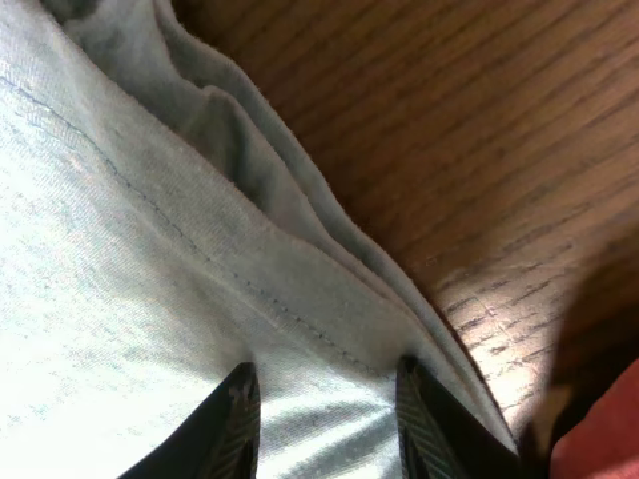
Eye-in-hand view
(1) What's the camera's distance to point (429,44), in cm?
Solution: 7.5 centimeters
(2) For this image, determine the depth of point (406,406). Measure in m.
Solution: 0.085 meters
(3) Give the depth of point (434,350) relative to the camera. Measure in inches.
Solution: 3.6 inches
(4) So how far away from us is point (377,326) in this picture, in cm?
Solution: 8.9 centimeters
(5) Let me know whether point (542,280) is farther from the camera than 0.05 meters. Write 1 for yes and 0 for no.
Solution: 1
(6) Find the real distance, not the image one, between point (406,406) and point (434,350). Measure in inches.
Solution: 0.5 inches
